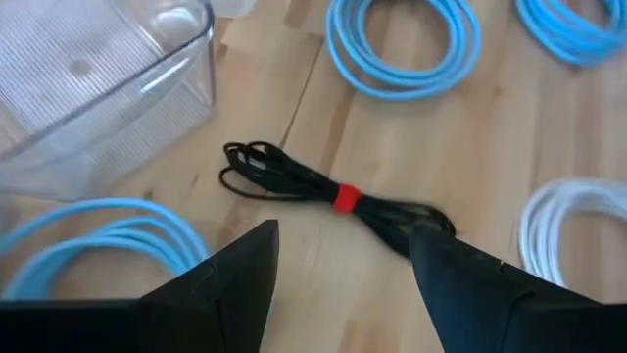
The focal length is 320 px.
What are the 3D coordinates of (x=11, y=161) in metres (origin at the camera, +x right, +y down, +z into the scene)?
(-0.229, -0.014, 0.235)

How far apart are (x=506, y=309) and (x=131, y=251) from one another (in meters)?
0.242

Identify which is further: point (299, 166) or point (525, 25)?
point (525, 25)

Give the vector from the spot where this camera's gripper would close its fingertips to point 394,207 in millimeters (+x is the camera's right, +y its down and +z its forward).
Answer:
(51, 3, 138)

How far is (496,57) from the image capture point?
1.072 feet

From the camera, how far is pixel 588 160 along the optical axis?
305 mm

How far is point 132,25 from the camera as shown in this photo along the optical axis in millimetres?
281

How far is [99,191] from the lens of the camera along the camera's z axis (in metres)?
0.238

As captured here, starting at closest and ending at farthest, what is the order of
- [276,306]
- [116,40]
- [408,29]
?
[276,306]
[116,40]
[408,29]

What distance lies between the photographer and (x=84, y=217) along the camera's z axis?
0.231 metres

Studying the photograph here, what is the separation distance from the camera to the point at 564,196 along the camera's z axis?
276 millimetres

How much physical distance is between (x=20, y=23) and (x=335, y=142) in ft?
0.937

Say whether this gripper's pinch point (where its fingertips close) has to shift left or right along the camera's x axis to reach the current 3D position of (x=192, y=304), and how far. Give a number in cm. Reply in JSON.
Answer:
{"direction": "left", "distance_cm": 3.2}

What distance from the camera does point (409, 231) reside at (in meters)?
0.243

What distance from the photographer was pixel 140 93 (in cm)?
26.4

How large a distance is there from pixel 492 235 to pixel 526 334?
0.245 m

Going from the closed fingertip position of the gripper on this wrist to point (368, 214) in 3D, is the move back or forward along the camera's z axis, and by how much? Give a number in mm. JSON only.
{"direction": "forward", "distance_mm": 135}

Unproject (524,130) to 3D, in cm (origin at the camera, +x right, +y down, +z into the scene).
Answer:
(20.2, -4.7, 30.5)

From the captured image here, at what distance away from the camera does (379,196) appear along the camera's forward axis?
26.7cm

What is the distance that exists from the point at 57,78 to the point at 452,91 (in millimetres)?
348

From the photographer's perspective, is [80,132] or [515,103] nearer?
[80,132]

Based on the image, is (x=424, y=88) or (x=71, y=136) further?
(x=424, y=88)

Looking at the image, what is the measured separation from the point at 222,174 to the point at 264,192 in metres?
0.036

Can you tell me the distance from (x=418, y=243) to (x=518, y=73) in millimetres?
316

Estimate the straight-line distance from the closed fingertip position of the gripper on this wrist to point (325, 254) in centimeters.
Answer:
14.4

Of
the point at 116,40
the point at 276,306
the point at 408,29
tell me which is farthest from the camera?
the point at 408,29

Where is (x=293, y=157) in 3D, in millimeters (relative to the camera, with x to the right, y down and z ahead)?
(-19, -18, 267)
